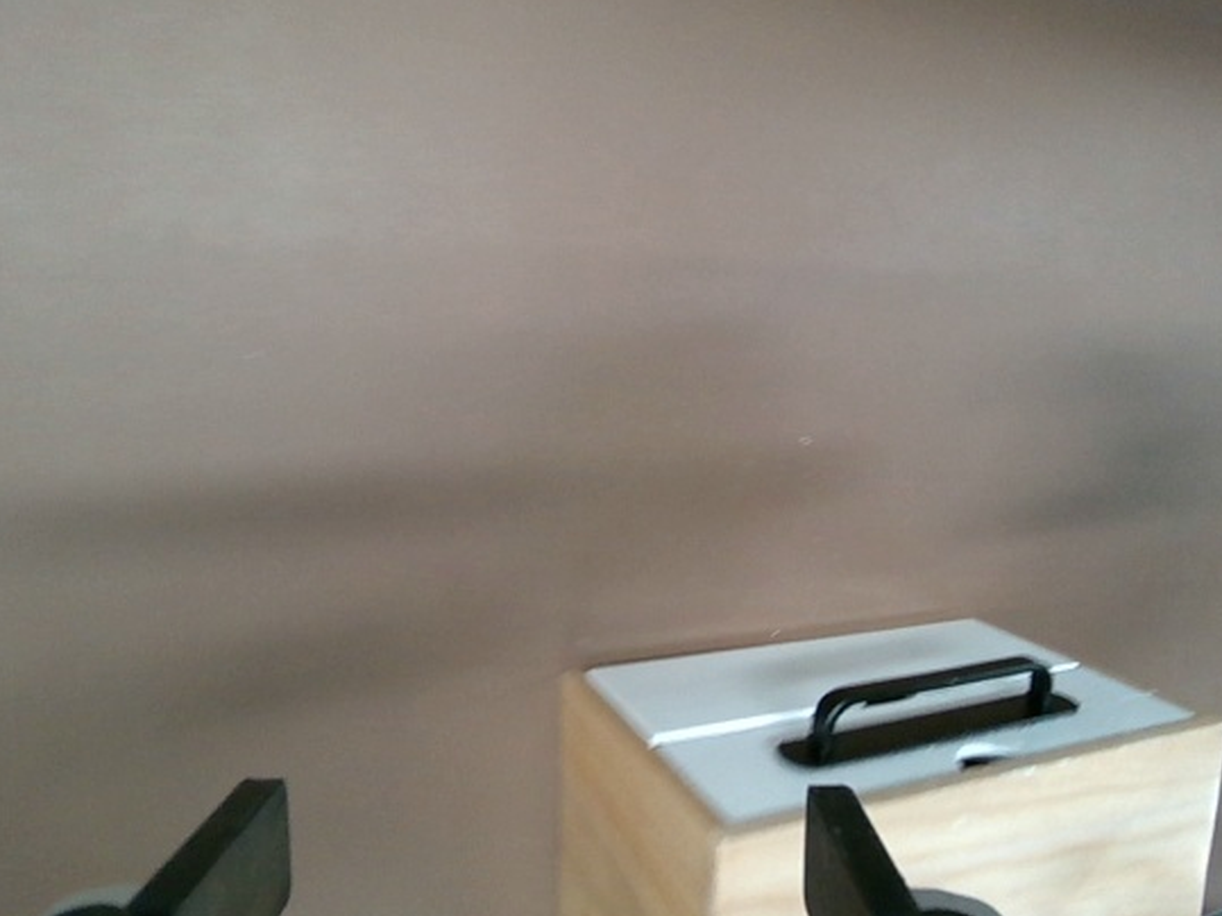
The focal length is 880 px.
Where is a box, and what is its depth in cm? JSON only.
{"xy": [1059, 806], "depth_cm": 46.5}
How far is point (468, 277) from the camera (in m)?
0.501
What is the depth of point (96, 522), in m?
0.447
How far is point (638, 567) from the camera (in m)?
0.577
